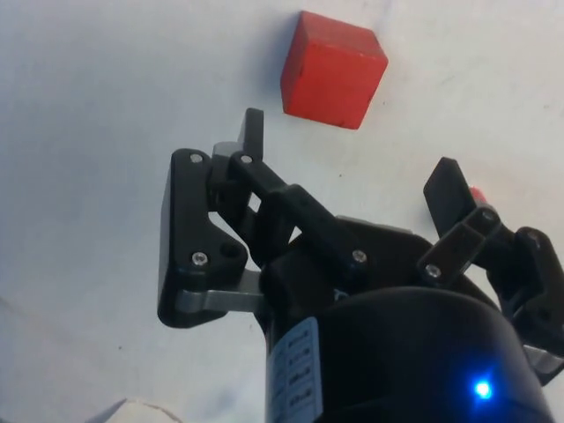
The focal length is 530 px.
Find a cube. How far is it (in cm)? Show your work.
Pixel: (332, 70)
Opposite edges: (319, 121), (347, 24)
Apparent span = sqrt((347 - 319)^2 + (121 - 24)^2) = 101 px
Real span ≈ 6.5 cm
Distance = focal length * real span / apparent span = 530 * 6.5 / 101 = 34.1 cm
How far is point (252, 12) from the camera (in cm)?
34.8
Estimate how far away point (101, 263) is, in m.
0.473
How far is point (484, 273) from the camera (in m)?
0.510
